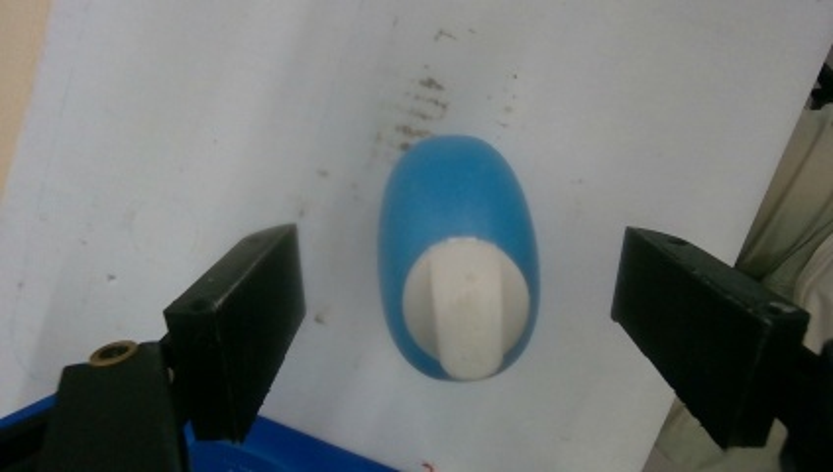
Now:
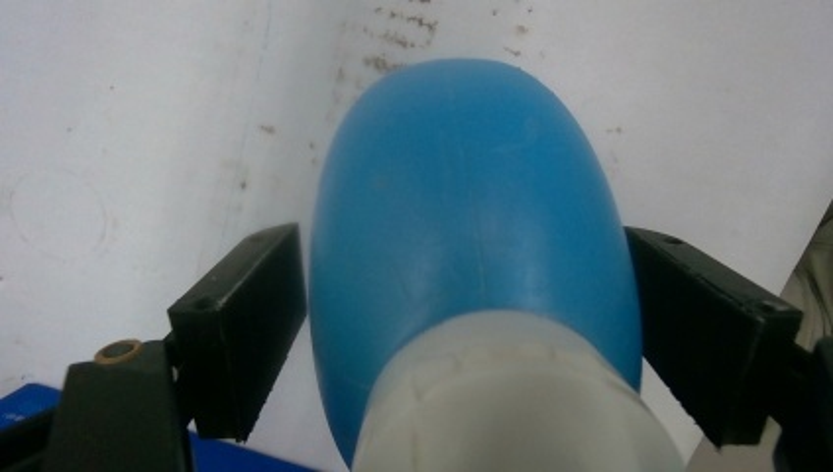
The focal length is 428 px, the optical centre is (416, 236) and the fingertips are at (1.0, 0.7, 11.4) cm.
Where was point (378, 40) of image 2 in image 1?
[406, 114]
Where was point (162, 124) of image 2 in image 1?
[247, 168]
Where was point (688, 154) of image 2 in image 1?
[633, 199]
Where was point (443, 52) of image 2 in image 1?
[452, 123]
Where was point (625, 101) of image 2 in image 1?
[585, 160]
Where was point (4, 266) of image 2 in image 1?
[118, 268]
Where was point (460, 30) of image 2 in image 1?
[465, 109]
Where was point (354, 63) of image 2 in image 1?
[388, 129]
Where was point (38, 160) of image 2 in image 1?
[156, 191]
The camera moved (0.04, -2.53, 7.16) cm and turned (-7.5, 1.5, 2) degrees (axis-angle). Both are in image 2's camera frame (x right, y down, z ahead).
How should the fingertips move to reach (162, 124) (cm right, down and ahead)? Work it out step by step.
Same point in image 1: (247, 168)
Lens distortion: small
Without the rotation = (247, 168) rotated by (7.5, -1.5, -2) degrees = (225, 114)
Parallax in x = 225 - 162 = 63 px
Pixels from centre = 225 - 416 = -191 px
Depth = (focal length * move right - pixels from centre * move ahead) / parallax = (428 * 0.04 - (-191) * 7.16) / 63 = (17.12 - (-1367.56)) / 63 = 1384.68 / 63 = 22.0 cm
Right of the camera ~ -13.2 cm
Down from the camera ~ -5.8 cm
Offset = (right, down, depth) - fingertips = (-13.2, -5.8, 22.0) - (1.0, 0.7, 11.4) = (-14.2, -6.5, 10.6) cm
Between the fingers? no
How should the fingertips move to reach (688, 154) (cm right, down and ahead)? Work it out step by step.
Same point in image 1: (633, 199)
Lens distortion: small
Without the rotation = (633, 199) rotated by (7.5, -1.5, -2) degrees = (621, 135)
Parallax in x = 621 - 688 = -67 px
Pixels from centre = 621 - 416 = 205 px
Depth = (focal length * move right - pixels from centre * move ahead) / parallax = (428 * 0.04 - 205 * 7.16) / (-67) = (17.12 - 1467.8) / (-67) = -1450.68 / (-67) = 21.7 cm
Right of the camera ~ 14.0 cm
Down from the camera ~ -4.2 cm
Offset = (right, down, depth) - fingertips = (14.0, -4.2, 21.7) - (1.0, 0.7, 11.4) = (13.0, -4.9, 10.3) cm
Between the fingers? no
